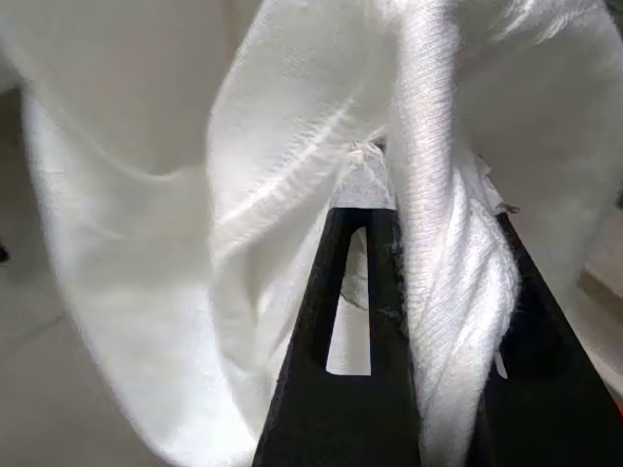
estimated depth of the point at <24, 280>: 4.2 feet
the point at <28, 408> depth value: 3.6 feet
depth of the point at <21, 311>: 4.0 feet
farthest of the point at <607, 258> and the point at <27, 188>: the point at <27, 188>
